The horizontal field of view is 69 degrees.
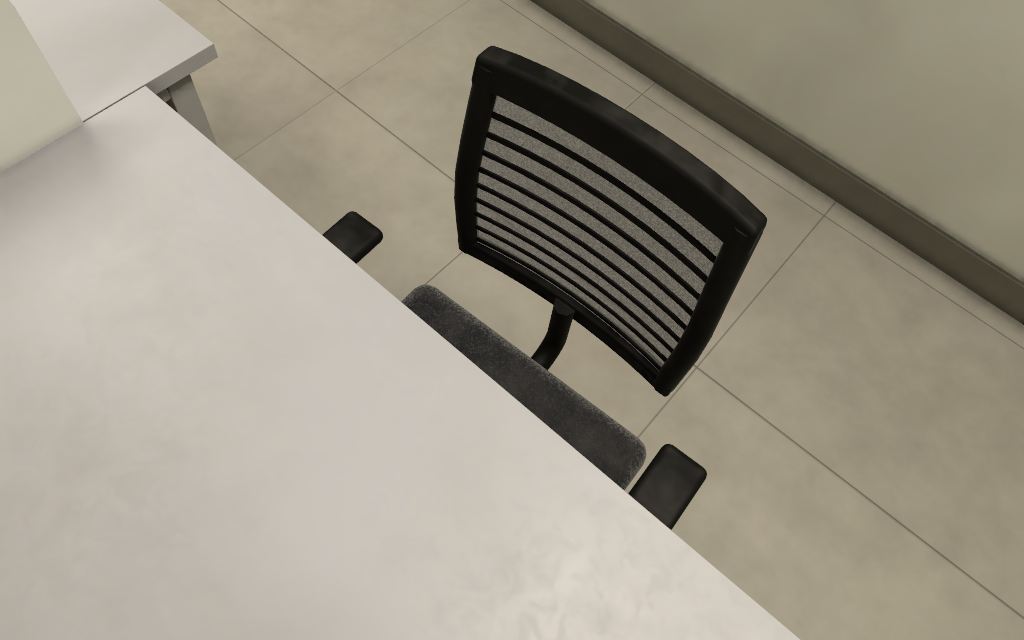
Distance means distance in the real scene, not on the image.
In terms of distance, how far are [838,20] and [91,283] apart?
1588mm

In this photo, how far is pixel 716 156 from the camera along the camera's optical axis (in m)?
2.027

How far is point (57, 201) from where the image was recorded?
90.5 centimetres

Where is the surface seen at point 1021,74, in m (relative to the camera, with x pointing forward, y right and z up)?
(1.491, 1.014, 0.489)

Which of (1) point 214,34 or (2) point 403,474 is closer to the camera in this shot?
(2) point 403,474

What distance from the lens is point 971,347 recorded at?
5.915 ft

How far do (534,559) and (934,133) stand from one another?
148.1 cm

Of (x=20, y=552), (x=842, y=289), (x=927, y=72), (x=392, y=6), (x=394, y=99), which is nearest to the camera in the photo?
(x=20, y=552)

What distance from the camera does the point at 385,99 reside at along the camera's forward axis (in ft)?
6.648

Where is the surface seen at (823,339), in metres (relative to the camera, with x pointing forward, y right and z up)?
(1.779, 0.740, -0.046)

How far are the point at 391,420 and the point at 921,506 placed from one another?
1.313 meters

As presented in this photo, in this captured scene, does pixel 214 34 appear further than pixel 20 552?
Yes

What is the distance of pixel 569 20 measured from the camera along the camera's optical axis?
86.84 inches

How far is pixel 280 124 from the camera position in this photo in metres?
1.955

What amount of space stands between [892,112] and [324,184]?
136.2 cm

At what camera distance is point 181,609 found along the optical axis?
0.703 m

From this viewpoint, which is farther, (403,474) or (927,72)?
(927,72)

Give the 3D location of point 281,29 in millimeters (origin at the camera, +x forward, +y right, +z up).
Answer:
(2120, -652, 822)

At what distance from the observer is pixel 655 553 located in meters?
0.763

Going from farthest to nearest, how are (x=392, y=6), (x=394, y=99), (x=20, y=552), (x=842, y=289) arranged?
(x=392, y=6) → (x=394, y=99) → (x=842, y=289) → (x=20, y=552)

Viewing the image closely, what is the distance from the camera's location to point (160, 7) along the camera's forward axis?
1.075 meters

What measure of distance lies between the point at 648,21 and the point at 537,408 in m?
1.348

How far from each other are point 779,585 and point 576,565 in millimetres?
926
